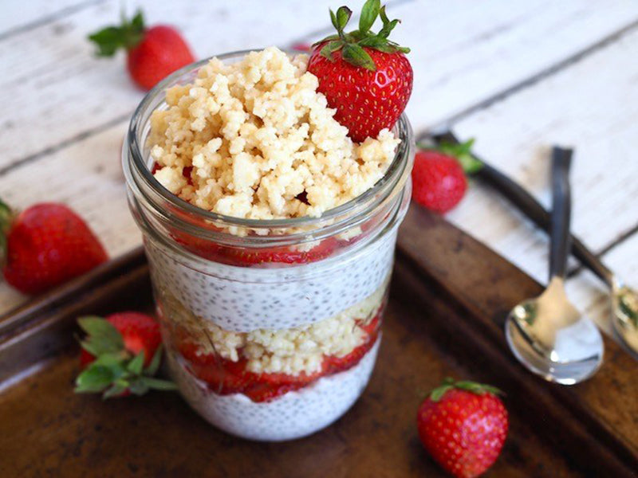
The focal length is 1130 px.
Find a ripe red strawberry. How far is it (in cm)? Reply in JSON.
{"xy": [145, 49], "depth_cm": 52.1}
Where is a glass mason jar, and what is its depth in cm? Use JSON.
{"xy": [266, 294], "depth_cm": 32.6}
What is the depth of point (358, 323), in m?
0.359
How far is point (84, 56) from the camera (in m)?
0.550
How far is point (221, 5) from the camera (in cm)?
58.5
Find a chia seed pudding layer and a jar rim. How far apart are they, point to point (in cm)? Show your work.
Chia seed pudding layer: at (272, 287), depth ≈ 32.4 cm
Jar rim: at (181, 205), depth ≈ 31.1 cm
Offset across the image ≈ 3.4 cm
Depth offset = 32.4 − 31.1 = 1.3 cm
Distance = √(offset across the image² + depth offset²) = √(3.4² + 1.3²) = 3.6 cm
